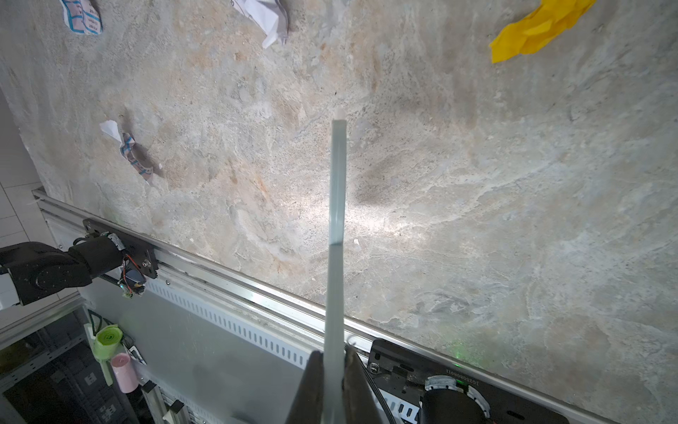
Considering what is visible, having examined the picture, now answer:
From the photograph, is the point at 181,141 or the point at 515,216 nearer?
the point at 515,216

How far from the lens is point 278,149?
0.259 meters

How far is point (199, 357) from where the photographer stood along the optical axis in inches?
20.16

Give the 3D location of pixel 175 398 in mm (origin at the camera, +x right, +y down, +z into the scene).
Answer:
(-430, 450, 676)

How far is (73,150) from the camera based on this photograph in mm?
428

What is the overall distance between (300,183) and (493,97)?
181mm

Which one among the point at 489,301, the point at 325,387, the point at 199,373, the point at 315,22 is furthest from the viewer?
the point at 199,373

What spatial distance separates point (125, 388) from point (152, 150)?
2.484 ft

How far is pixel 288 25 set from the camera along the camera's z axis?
0.680 ft

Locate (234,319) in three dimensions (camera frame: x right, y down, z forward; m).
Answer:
(-0.157, 0.144, 0.405)

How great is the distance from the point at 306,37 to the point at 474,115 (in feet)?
0.499

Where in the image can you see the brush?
[337,184]

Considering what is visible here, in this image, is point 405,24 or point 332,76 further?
point 332,76

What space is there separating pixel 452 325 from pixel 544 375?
0.089 metres

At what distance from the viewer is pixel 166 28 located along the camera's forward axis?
0.260 meters

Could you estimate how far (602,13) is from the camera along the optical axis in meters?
0.141

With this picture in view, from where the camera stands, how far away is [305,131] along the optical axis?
239 mm

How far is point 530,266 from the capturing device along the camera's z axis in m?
0.201
